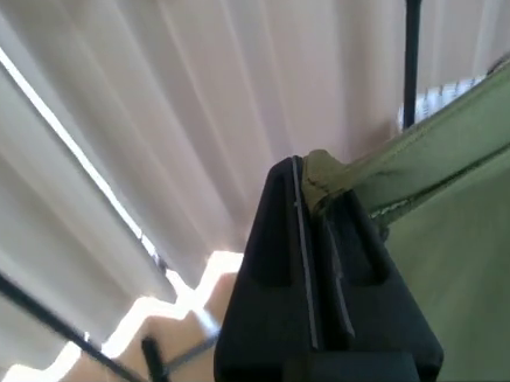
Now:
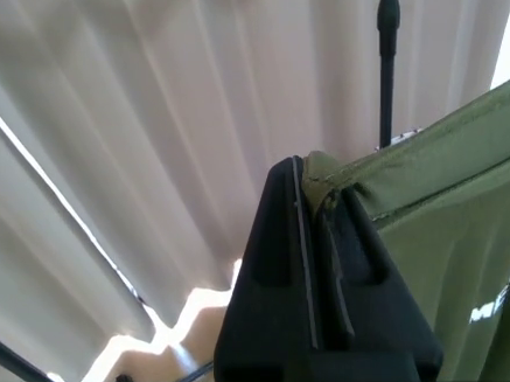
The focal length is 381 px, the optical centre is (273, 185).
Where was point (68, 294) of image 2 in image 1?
[92, 257]
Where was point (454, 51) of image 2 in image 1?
[484, 9]
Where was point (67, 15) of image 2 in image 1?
out of view
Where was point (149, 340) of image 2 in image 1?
[173, 302]
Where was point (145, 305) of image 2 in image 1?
[167, 269]
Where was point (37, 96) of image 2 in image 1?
[56, 55]
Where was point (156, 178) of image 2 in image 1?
[176, 140]
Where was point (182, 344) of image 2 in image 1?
[204, 307]
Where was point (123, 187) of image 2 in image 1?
[142, 150]
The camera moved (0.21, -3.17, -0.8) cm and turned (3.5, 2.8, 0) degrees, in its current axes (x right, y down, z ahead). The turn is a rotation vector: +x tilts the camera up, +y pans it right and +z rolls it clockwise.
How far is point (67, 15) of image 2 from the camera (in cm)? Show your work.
Same point in image 1: out of view, so can't triangulate
Estimated depth ≈ 61.0 cm
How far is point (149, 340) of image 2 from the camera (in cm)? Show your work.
Same point in image 1: (173, 302)
Lens distortion: small
With the camera's turn undone = (173, 302) rotated by (-3.5, -2.8, 0) degrees = (150, 330)
Parallax in y = 330 - 340 = -10 px
Pixels from centre = 330 - 185 = 145 px
Depth = (focal length · move down - pixels from centre · move ahead) / parallax = (381 · (-3.17) - 145 · (-0.8)) / (-10) = (-1207.77 - (-116)) / (-10) = -1091.77 / (-10) = 109.2 cm
